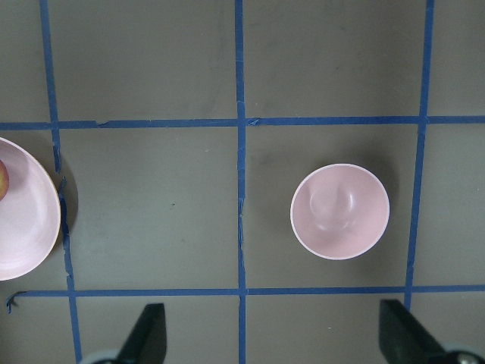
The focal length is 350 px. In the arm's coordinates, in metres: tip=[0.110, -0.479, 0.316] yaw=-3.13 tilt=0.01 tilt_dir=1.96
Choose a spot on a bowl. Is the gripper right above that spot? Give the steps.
Bowl: at (29, 206)
Going straight down, the gripper lands at: (253, 198)
Offset right in the image ≈ -0.301 m
Offset up in the image ≈ -0.003 m
Image right, in the arm's axes = (cos(yaw), sin(yaw)) = (cos(-3.13), sin(-3.13)) = (-1.000, -0.012)
Image up, in the arm's axes = (-sin(yaw), cos(yaw)) = (0.012, -1.000)
Move = offset right * image right + offset up * image up = -0.301 * (-1.000, -0.012) + (-0.003) * (0.012, -1.000) = (0.301, 0.007) m
Target = tip + move = (0.110, -0.479) + (0.301, 0.007) = (0.411, -0.472) m
Length of the move = sqrt(0.301^2 + 0.007^2) = 0.301 m
Lined up (within 0.02 m)? 0.301 >= 0.02, so no
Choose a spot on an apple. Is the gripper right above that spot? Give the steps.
Apple: at (4, 174)
Going straight down, the gripper lands at: (253, 198)
Offset right in the image ≈ -0.313 m
Offset up in the image ≈ 0.043 m
Image right, in the arm's axes = (cos(yaw), sin(yaw)) = (cos(-3.13), sin(-3.13)) = (-1.000, -0.012)
Image up, in the arm's axes = (-sin(yaw), cos(yaw)) = (0.012, -1.000)
Move = offset right * image right + offset up * image up = -0.313 * (-1.000, -0.012) + 0.043 * (0.012, -1.000) = (0.314, -0.039) m
Target = tip + move = (0.110, -0.479) + (0.314, -0.039) = (0.424, -0.518) m
Length of the move = sqrt(0.314^2 + (-0.039)^2) = 0.316 m
Lined up (within 0.02 m)? 0.316 >= 0.02, so no
